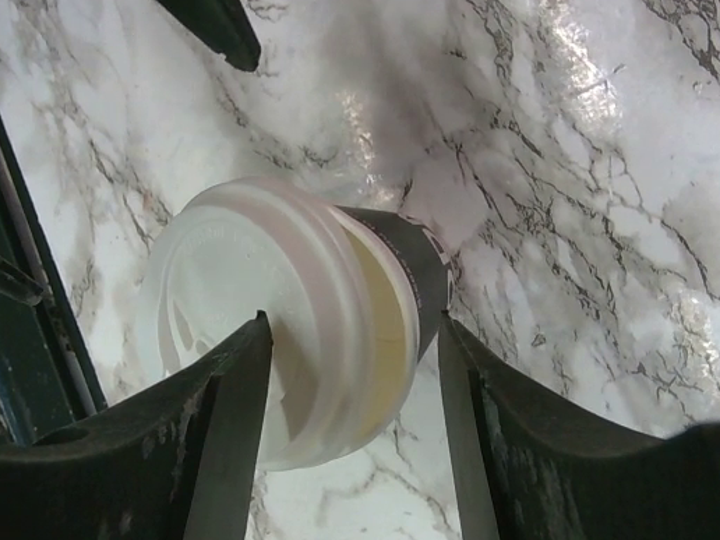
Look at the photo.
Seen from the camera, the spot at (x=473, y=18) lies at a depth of 235 millimeters.
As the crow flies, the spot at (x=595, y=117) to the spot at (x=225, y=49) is 150 millimeters.
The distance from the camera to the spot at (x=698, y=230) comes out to 212 millimeters.
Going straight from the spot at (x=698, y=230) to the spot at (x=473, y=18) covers 129 millimeters.
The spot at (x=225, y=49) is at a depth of 156 millimeters.
